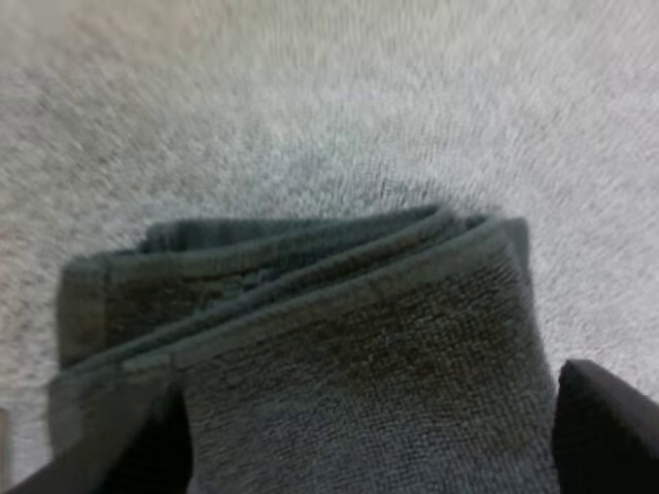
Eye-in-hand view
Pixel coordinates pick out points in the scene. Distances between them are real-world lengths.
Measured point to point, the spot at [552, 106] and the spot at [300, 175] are 88 millimeters apart.
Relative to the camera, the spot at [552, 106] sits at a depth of 213 millimeters.
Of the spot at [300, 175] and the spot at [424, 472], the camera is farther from the spot at [300, 175].
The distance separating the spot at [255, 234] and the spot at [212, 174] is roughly 37 millimeters.
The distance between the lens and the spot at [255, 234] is 195 millimeters.
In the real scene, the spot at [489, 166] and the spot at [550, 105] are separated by 28 millimeters, point to point.
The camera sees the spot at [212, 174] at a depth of 219 millimeters.
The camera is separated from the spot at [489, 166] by 214 millimeters.
